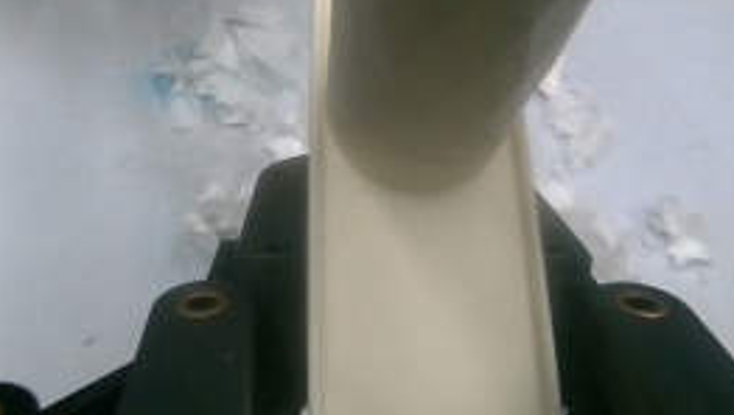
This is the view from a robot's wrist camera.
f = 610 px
Operator: How do the surface at <365, 346> and the surface at <612, 1> compare, which is closer to the camera?
A. the surface at <612, 1>
B. the surface at <365, 346>
Robot: B. the surface at <365, 346>
Operator: Depth estimate for the surface at <7, 158>, please.
A. 655 mm
B. 402 mm
C. 247 mm
Robot: C. 247 mm
Operator: Farther one, the surface at <23, 368> or the surface at <466, 124>?
A. the surface at <23, 368>
B. the surface at <466, 124>
Robot: A. the surface at <23, 368>
Operator: The surface at <359, 279> — depth?
A. 36 mm
B. 78 mm
C. 53 mm
Robot: B. 78 mm
Operator: Depth to the surface at <345, 262>, please.
A. 79 mm
B. 24 mm
C. 53 mm
D. 36 mm
Robot: A. 79 mm
Operator: Length of the straight line joining the surface at <345, 262> and the surface at <466, 124>?
A. 92 mm
B. 183 mm
C. 23 mm
D. 46 mm
Robot: C. 23 mm
Operator: How distant is the surface at <23, 368> from the surface at <612, 1>?
A. 372 mm
B. 173 mm
Robot: A. 372 mm
